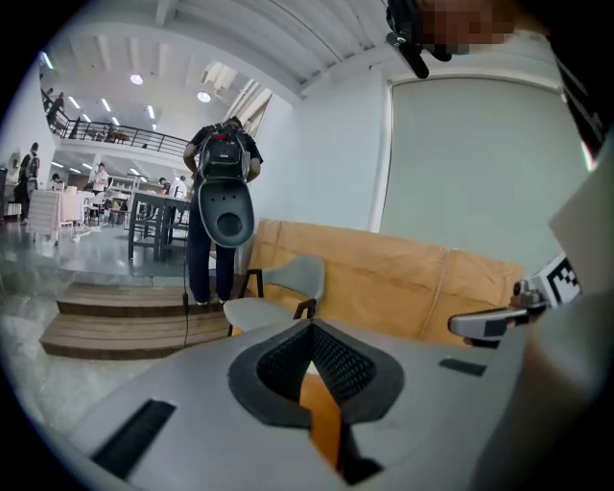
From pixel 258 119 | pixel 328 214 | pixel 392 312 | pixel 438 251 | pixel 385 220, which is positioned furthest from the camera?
pixel 258 119

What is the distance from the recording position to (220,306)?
1.103 metres

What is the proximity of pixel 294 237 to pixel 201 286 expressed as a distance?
0.868 metres

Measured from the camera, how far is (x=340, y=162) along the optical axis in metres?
0.986

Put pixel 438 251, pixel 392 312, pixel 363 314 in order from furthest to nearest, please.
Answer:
1. pixel 363 314
2. pixel 392 312
3. pixel 438 251

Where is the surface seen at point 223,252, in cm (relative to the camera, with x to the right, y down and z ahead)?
(-71.7, 5.4, 110.4)

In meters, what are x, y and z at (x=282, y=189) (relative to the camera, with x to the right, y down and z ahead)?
(-0.274, -0.590, 1.429)

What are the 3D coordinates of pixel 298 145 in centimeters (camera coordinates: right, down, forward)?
(-10.7, -106.2, 133.9)

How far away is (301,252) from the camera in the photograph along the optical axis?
1.090 metres

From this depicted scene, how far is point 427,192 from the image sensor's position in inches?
28.09

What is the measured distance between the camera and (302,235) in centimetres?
110.8

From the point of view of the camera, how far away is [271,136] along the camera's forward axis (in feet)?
5.955

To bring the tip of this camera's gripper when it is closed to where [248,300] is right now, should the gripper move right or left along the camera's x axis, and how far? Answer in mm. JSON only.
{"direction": "left", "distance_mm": 392}

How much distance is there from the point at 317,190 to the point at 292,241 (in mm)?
458

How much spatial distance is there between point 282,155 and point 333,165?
82.0cm

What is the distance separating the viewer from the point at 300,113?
140.0 cm

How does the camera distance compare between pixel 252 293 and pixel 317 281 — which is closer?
pixel 317 281

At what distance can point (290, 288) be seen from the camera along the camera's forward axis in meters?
0.970

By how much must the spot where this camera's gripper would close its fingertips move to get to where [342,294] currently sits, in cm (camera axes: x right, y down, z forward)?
(19.8, 24.3, 73.0)

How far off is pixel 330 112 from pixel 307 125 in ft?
0.988

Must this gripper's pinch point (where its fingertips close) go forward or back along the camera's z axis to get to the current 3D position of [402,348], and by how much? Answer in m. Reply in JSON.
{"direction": "back", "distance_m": 0.051}

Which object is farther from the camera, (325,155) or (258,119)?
(258,119)

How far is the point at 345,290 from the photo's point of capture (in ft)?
2.727

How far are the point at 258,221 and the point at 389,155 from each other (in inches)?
55.70

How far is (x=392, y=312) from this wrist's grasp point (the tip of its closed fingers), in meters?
0.740

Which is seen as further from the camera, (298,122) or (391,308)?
(298,122)

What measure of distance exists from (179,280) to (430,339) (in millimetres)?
1912
